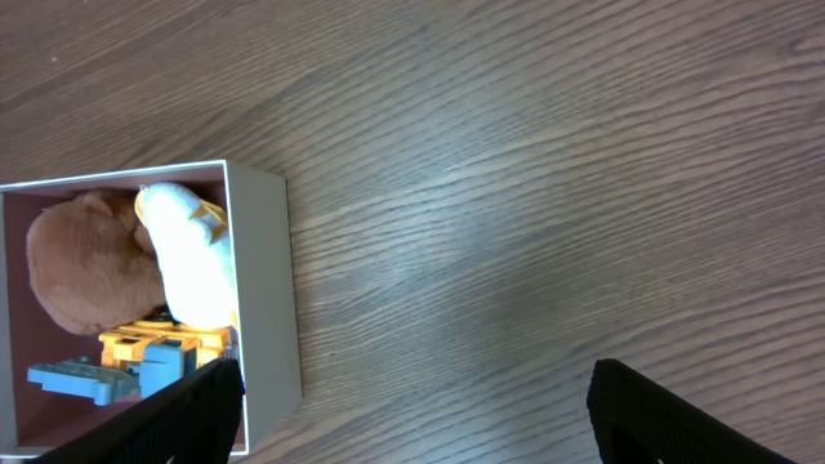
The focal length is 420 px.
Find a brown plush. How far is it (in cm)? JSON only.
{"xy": [93, 264], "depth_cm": 30.0}
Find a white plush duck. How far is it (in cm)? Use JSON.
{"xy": [184, 221], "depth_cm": 30.3}
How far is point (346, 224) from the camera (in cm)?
35.5
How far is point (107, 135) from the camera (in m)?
0.39
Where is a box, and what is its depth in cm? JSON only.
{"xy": [44, 418], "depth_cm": 31.7}
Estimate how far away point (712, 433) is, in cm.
6.0
